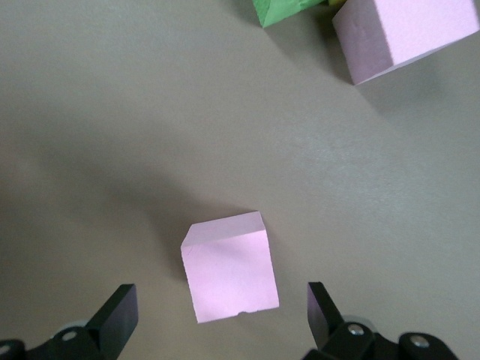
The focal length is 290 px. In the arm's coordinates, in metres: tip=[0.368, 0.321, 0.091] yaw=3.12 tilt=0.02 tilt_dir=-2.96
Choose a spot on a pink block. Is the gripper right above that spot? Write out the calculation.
Pink block: pixel (226, 251)
Spot straight below the gripper: (224, 260)
Gap right in the picture ≈ 0.001 m
Gap up in the picture ≈ 0.007 m
Picture right, in the arm's axes = (cos(yaw), sin(yaw)) = (cos(3.12), sin(3.12)) = (-1.000, 0.022)
Picture up, in the arm's axes = (-sin(yaw), cos(yaw)) = (-0.022, -1.000)
Move = gap right × picture right + gap up × picture up = 0.001 × (-1.000, 0.022) + 0.007 × (-0.022, -1.000) = (-0.001, -0.007) m
Target = tip + move = (0.368, 0.321) + (-0.001, -0.007) = (0.367, 0.314) m
Distance to move = √((-0.001)² + (-0.007)²) = 0.007 m
Lined up (within 0.02 m)? 0.007 < 0.02, so yes
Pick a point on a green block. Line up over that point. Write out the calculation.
Green block: pixel (272, 11)
Spot straight below the gripper: (224, 260)
Gap right in the picture ≈ 0.038 m
Gap up in the picture ≈ 0.179 m
Picture right, in the arm's axes = (cos(yaw), sin(yaw)) = (cos(3.12), sin(3.12)) = (-1.000, 0.022)
Picture up, in the arm's axes = (-sin(yaw), cos(yaw)) = (-0.022, -1.000)
Move = gap right × picture right + gap up × picture up = 0.038 × (-1.000, 0.022) + 0.179 × (-0.022, -1.000) = (-0.042, -0.178) m
Target = tip + move = (0.368, 0.321) + (-0.042, -0.178) = (0.326, 0.143) m
Distance to move = √((-0.042)² + (-0.178)²) = 0.183 m
Lined up to begin with (within 0.02 m)? 0.183 ≥ 0.02, so no
